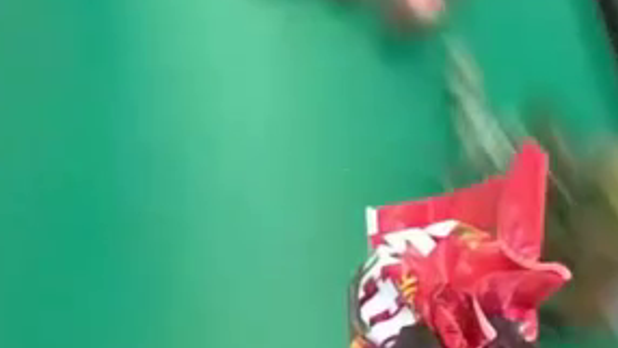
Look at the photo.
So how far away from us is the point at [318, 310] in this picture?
36.4 cm

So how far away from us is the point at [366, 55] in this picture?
44.2 cm

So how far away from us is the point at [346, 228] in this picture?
38.8 cm

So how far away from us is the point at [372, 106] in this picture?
42.6 cm

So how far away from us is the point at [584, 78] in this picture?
45.4 cm

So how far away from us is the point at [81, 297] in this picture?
35.5 cm

